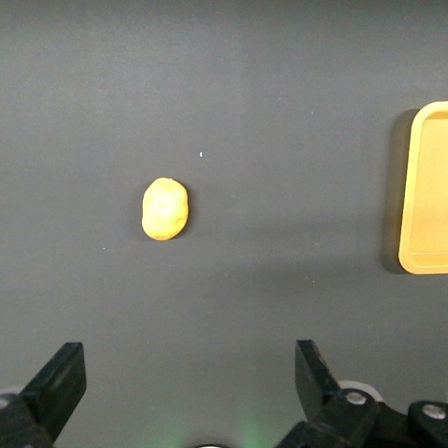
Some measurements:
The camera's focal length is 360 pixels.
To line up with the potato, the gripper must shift left.
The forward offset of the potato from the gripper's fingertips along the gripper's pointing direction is 367 millimeters.
